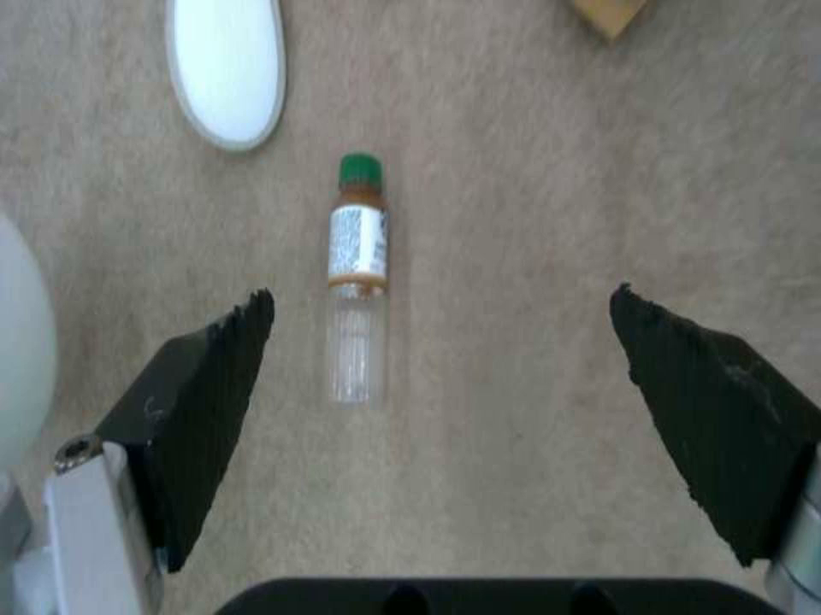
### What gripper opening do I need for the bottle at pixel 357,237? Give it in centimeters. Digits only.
5.1

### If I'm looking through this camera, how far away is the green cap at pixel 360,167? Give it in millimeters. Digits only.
368

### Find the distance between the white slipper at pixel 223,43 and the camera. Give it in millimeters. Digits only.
412

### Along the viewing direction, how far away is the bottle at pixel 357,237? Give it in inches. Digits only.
14.2

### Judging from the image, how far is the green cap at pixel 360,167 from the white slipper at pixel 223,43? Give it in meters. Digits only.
0.183

